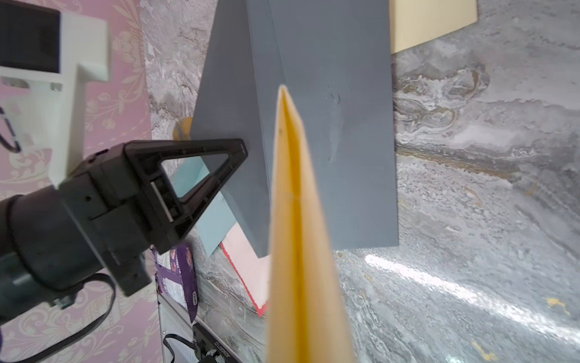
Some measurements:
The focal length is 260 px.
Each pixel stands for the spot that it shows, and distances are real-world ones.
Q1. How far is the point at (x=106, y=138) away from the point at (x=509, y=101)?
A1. Best guess: 0.692 m.

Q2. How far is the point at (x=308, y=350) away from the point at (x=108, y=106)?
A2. Best guess: 0.672 m.

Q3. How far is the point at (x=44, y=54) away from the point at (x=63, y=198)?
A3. Best guess: 0.069 m.

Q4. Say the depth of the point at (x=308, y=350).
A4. Approximately 0.074 m.

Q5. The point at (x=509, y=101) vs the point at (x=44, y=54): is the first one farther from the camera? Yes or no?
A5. yes

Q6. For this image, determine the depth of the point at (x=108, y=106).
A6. Around 0.573 m.

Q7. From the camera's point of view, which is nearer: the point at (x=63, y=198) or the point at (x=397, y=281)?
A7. That would be the point at (x=63, y=198).

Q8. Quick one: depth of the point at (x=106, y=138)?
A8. Estimated at 0.582 m.

